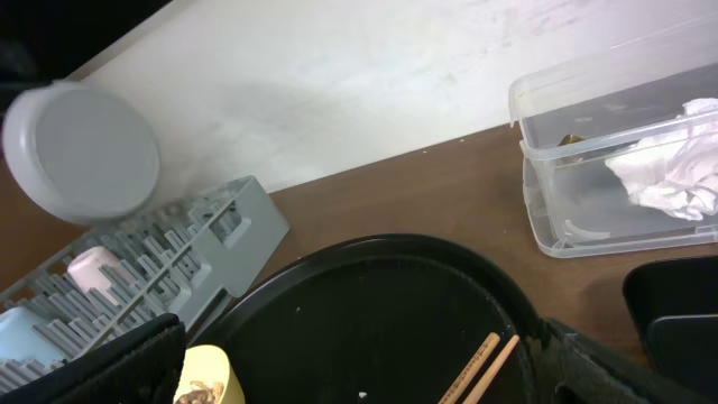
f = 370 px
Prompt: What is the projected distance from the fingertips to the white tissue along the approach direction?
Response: 175 millimetres.

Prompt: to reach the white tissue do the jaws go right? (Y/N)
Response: Y.

